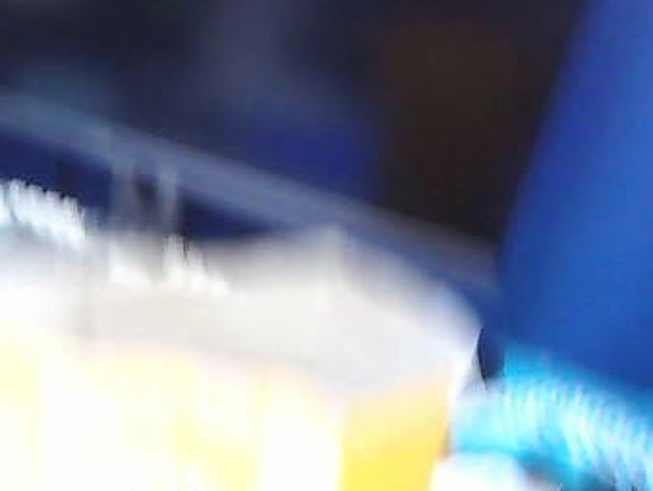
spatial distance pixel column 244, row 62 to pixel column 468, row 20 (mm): 156
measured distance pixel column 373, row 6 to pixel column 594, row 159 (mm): 225
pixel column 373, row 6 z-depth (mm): 556
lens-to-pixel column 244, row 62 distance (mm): 600
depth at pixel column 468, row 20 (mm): 542
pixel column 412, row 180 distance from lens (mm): 597
